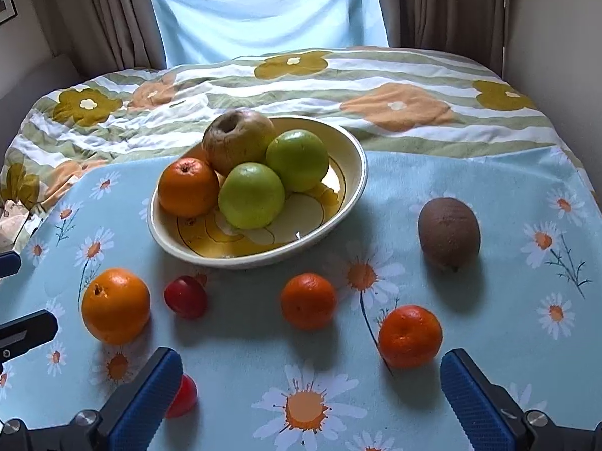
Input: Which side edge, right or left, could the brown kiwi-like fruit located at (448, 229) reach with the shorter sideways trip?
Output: Right.
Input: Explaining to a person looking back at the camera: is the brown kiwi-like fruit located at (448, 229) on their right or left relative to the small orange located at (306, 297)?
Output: Left.
